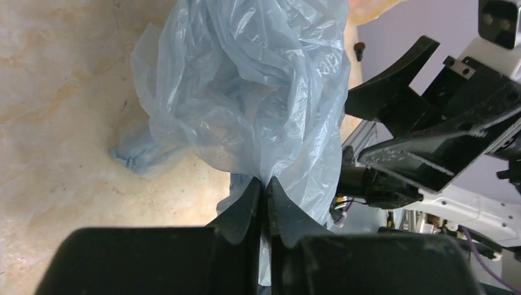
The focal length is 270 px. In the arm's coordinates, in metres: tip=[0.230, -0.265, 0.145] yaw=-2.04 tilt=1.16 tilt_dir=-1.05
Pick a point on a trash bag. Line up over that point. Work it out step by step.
Trash bag: pixel (241, 67)
Where the gripper would land: (145, 169)
Error right in the picture ≈ -0.009 m, after correcting for the viewing angle (in raw pixels, the point is right of the landing spot)
Error up in the picture ≈ 0.063 m
Picture right, in the arm's axes = (cos(yaw), sin(yaw)) = (cos(-2.04), sin(-2.04)) = (-0.452, -0.892)
Picture up, in the arm's axes = (-sin(yaw), cos(yaw)) = (0.892, -0.452)
Move = error right × picture right + error up × picture up = -0.009 × (-0.452, -0.892) + 0.063 × (0.892, -0.452) = (0.060, -0.020) m
New position = tip + move = (0.230, -0.265) + (0.060, -0.020) = (0.290, -0.285) m
Distance to move = √(0.060² + (-0.020)²) = 0.063 m
Lined up to begin with (within 0.02 m)? 0.063 ≥ 0.02, so no
